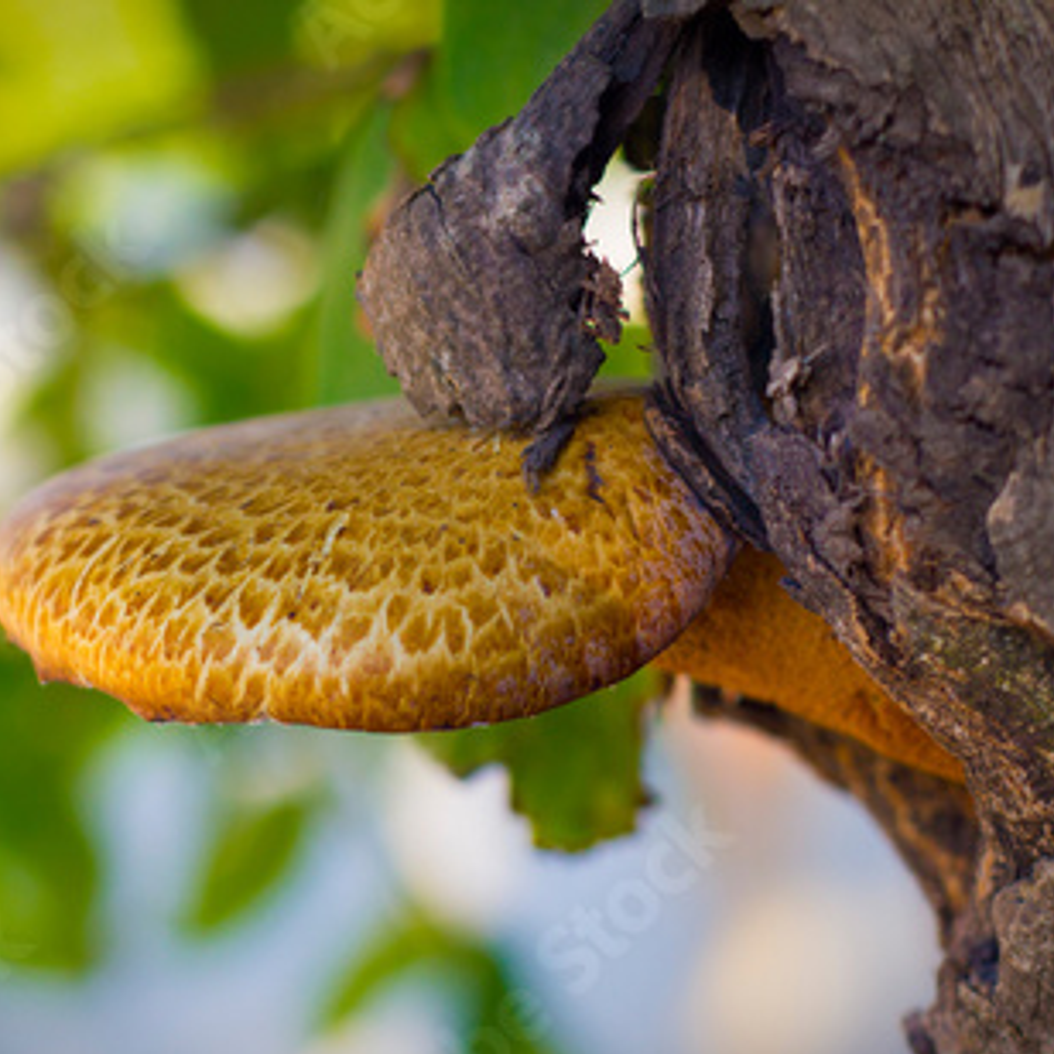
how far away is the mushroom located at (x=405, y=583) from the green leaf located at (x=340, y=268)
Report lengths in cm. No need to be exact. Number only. 14
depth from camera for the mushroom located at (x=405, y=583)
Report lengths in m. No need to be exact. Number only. 0.18
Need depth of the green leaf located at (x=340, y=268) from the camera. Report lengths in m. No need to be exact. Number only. 0.30
